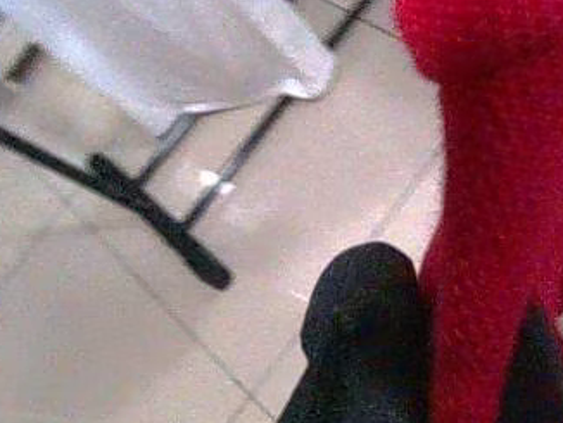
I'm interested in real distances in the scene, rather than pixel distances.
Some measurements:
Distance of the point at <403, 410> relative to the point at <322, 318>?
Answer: 1.9 cm or so.
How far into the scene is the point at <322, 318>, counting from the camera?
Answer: The camera is 7.7 cm from the point at <322, 318>.
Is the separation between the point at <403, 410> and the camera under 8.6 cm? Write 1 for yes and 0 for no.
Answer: 1
